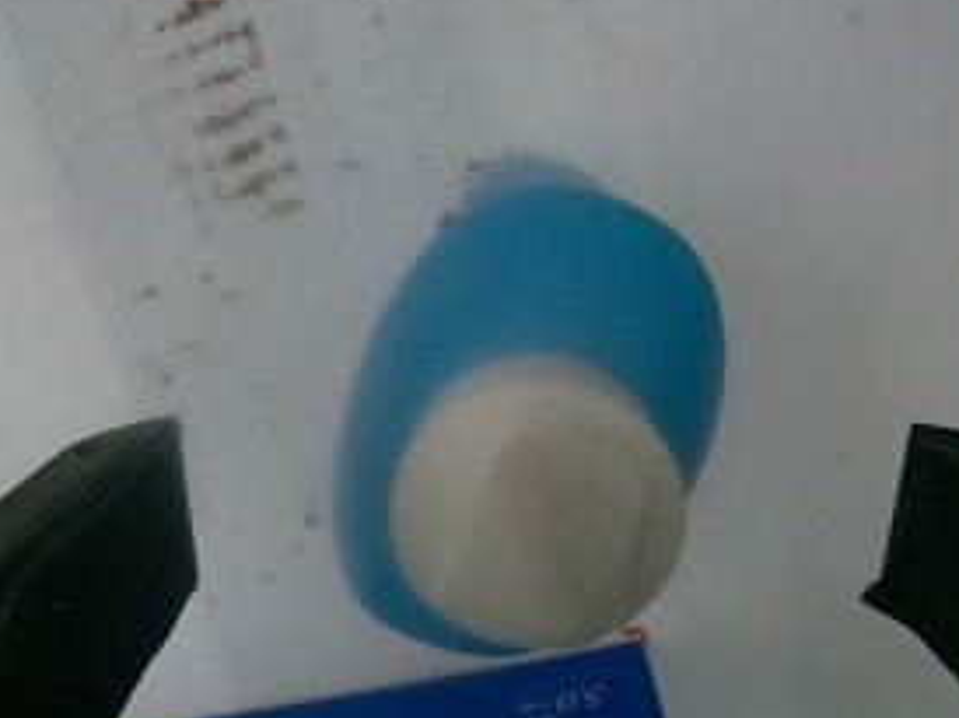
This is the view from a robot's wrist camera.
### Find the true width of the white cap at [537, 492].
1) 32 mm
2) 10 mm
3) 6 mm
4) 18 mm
1

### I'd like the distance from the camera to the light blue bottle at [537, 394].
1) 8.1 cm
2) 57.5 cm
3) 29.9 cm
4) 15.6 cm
1

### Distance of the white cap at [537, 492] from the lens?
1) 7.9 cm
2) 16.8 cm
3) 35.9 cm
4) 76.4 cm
1

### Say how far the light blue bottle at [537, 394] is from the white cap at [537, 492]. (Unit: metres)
0.010 m

